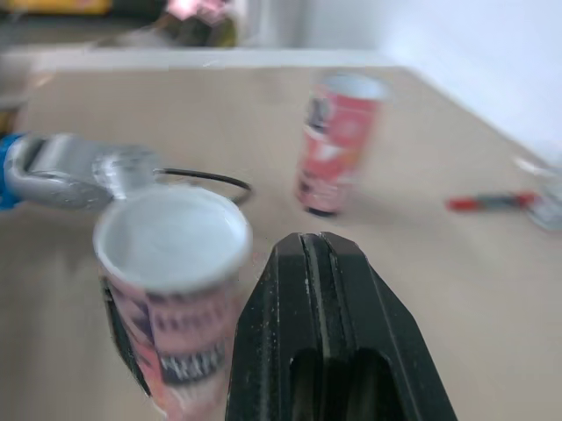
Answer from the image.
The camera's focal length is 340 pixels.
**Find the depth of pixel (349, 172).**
Estimated at 370 mm.

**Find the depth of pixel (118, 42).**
Estimated at 856 mm.

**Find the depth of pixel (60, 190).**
Estimated at 285 mm.

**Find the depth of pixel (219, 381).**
Estimated at 212 mm.

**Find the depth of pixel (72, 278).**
Estimated at 287 mm.

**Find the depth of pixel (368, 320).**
Estimated at 61 mm.

